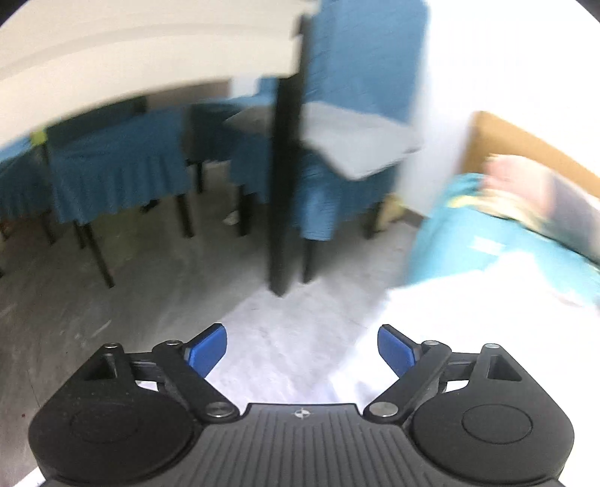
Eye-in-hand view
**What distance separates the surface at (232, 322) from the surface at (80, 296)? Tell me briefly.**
My estimate is 20.9 in.

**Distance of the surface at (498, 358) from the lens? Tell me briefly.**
Somewhere near 3.1 in.

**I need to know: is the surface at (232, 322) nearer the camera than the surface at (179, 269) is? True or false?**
True

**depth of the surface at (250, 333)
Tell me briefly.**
Looks like 26.8 in.

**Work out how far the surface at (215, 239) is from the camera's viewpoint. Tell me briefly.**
About 36.6 in from the camera.

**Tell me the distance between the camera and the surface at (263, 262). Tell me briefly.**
Somewhere near 34.4 in.

